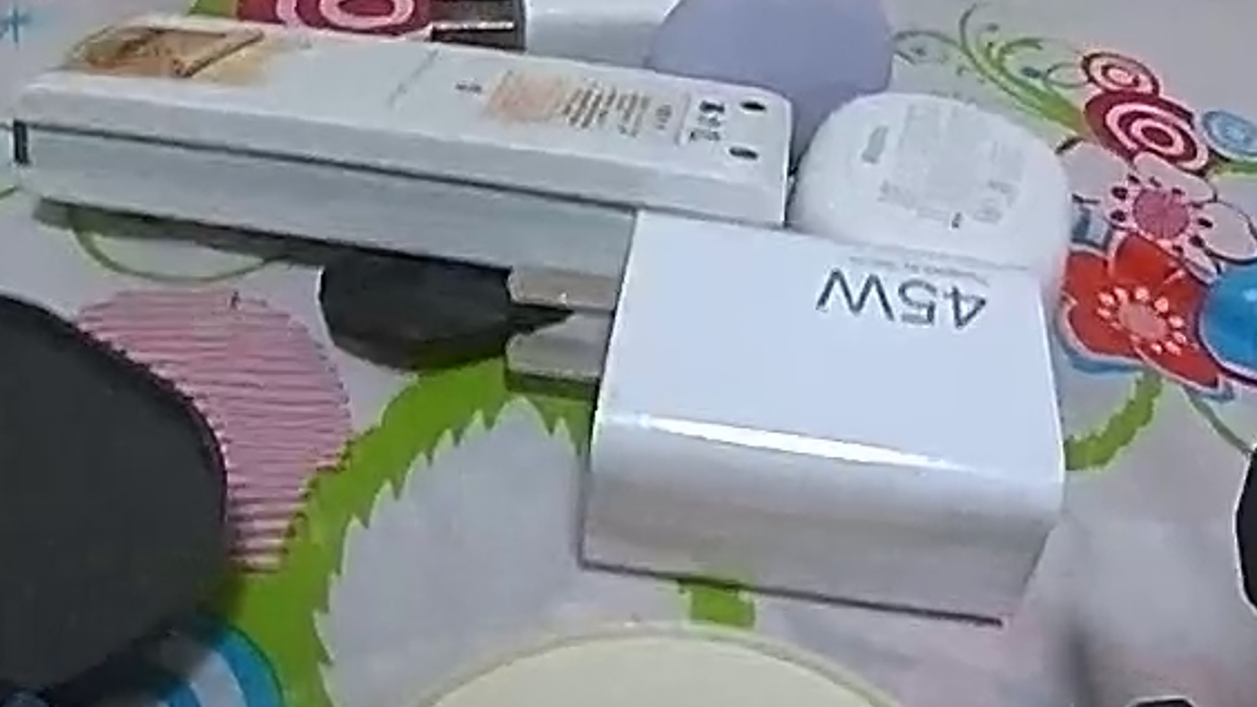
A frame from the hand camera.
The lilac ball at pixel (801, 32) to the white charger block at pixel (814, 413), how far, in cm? 9.0 cm
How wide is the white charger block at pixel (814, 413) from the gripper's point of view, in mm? 55 mm
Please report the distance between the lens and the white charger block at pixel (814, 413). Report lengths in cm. 15.7 cm
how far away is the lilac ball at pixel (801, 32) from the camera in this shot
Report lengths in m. 0.224 m
